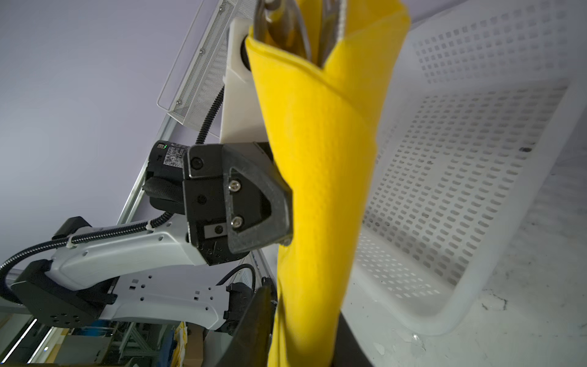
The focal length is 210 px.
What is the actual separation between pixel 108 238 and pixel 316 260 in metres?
0.328

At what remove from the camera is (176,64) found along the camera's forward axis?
540 mm

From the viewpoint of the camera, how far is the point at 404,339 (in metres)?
0.278

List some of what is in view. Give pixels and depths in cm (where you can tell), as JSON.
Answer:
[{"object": "napkin", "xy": [323, 159], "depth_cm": 5.6}, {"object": "utensils", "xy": [279, 19]}, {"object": "white perforated basket", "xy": [460, 190], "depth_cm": 28.8}]

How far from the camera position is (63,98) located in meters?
0.483

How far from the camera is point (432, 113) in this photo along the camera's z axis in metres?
0.363

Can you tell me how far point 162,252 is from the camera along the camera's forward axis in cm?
25.8

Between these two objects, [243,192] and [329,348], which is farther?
[243,192]

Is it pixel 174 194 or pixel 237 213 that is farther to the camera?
pixel 174 194

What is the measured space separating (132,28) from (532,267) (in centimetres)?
80.8

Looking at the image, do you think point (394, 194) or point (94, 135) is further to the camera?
point (94, 135)

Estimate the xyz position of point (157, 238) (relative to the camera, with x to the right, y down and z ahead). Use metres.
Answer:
(-0.165, 0.071, 0.257)

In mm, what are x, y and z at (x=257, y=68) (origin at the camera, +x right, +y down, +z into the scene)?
(-10, -31, 62)

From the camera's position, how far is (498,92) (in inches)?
11.64

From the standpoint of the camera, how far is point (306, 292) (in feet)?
0.202

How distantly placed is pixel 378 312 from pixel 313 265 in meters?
0.336

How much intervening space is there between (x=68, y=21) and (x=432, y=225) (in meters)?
0.813

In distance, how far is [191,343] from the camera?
72.7 centimetres
